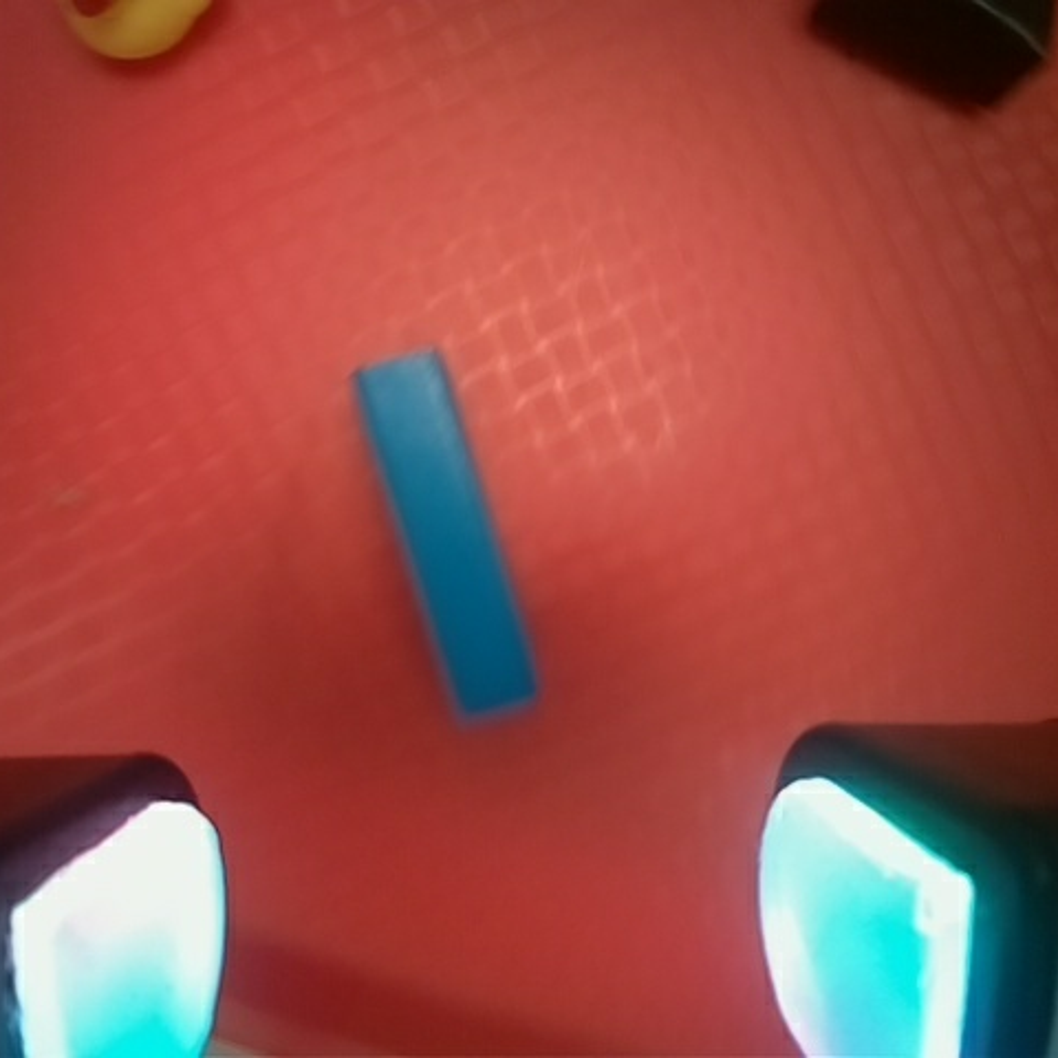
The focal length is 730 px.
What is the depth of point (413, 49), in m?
0.15
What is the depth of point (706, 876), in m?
0.16
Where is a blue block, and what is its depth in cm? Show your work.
Pixel: (444, 532)
Endpoints: (393, 361), (503, 712)
Size in pixels = √((503 − 393)² + (712 − 361)²) = 368 px
Real size ≈ 6.8 cm
Distance = focal length × real size / size in pixels = 730 × 6.8 / 368 = 13.5 cm
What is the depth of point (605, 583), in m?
0.16
